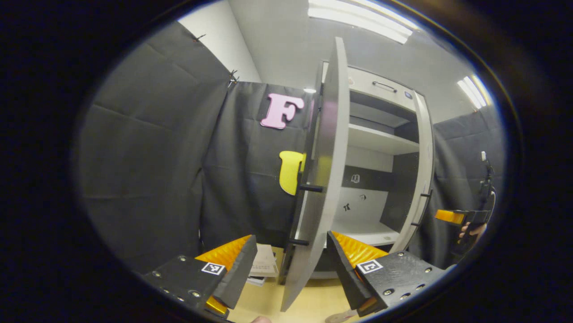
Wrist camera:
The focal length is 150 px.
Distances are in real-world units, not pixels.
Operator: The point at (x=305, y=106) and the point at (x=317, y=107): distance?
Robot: 29 in
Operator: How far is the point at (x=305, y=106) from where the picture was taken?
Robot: 43 in
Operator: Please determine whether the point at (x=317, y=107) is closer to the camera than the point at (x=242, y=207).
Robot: yes
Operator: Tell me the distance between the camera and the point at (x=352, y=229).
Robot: 25 in
